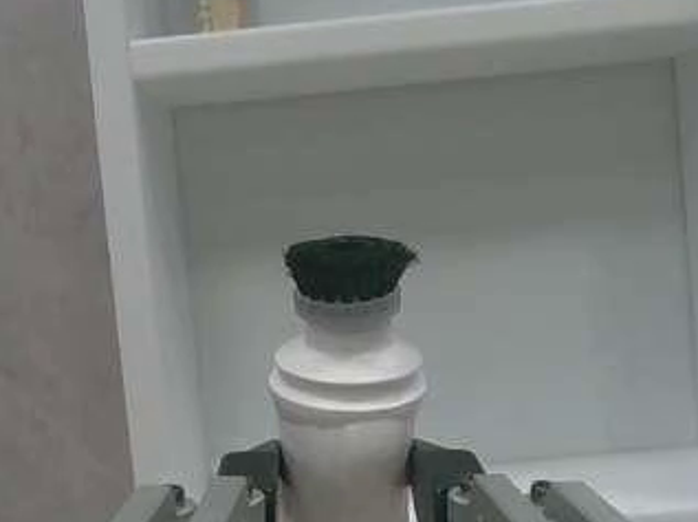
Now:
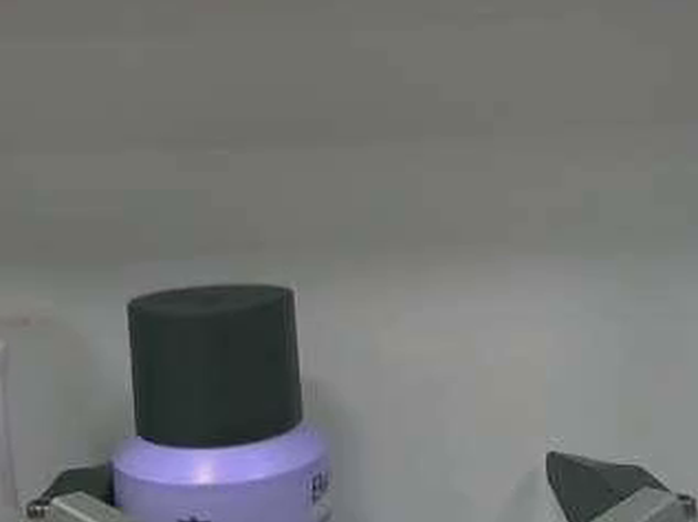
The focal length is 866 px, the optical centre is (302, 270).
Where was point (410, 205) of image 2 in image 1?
[500, 207]
